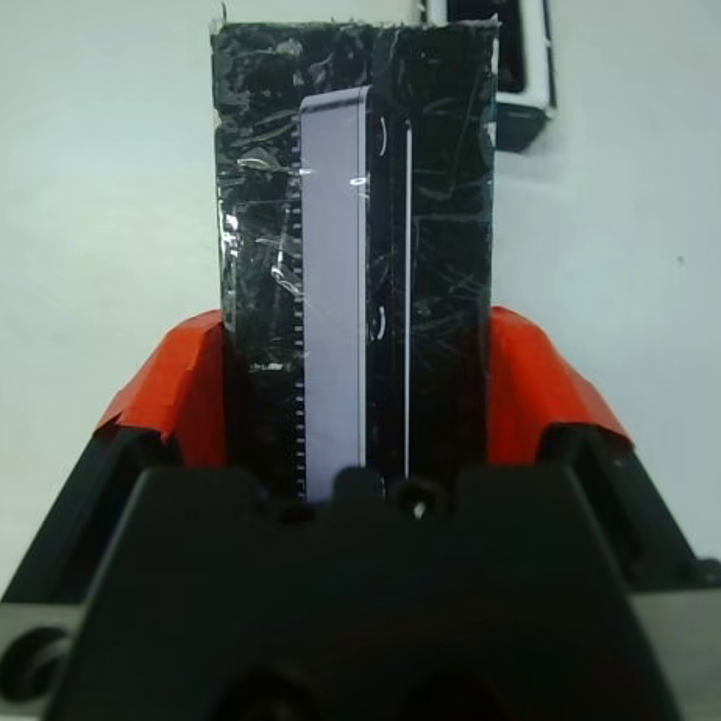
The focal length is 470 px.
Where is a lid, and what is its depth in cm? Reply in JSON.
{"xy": [353, 253], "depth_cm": 10.9}
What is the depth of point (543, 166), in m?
0.183
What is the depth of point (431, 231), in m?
0.109
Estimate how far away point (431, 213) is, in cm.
10.8
